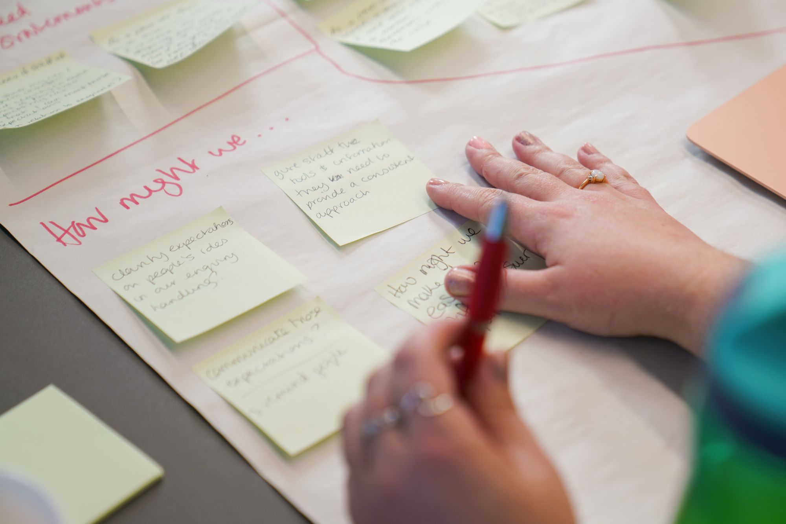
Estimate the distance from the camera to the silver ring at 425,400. 32 cm.
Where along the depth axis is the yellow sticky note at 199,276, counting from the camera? 48 cm.
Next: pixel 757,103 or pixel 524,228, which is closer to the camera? Pixel 524,228.
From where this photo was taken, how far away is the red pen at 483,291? 32 cm.
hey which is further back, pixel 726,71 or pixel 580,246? Pixel 726,71.
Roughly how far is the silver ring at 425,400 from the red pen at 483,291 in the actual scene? 4 cm.
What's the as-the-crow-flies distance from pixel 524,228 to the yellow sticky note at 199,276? 18 cm.
